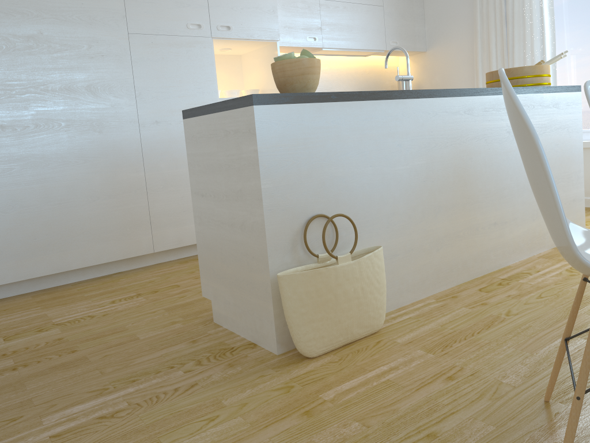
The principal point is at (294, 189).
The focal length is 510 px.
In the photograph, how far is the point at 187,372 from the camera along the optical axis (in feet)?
5.89

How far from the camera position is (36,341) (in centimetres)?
225

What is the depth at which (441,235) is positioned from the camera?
2413 mm

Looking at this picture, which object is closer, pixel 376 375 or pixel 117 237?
pixel 376 375

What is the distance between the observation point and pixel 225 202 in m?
2.04

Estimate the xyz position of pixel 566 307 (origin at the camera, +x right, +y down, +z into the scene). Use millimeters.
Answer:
(1110, 482, 2089)

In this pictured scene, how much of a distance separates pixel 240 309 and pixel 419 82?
4.07 metres

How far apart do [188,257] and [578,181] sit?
2638 millimetres

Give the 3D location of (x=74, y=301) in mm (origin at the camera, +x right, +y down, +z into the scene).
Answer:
(-1213, 618, 2800)

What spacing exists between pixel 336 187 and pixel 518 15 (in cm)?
332

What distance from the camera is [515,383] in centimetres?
152

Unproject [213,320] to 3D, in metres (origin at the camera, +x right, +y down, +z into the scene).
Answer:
(-0.37, 0.59, 2.31)

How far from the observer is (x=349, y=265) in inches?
73.7

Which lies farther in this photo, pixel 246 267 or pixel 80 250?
pixel 80 250

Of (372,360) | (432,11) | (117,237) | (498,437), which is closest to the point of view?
(498,437)

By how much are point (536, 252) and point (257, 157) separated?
1.94 m

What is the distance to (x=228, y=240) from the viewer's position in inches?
81.4

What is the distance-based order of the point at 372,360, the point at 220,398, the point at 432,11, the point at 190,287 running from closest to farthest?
the point at 220,398
the point at 372,360
the point at 190,287
the point at 432,11

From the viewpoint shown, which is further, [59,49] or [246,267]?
[59,49]

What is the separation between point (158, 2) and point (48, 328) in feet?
7.14

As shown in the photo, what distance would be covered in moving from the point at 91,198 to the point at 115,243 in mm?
328

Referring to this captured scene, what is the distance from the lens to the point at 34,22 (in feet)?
9.78

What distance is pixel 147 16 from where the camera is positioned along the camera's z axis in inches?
133
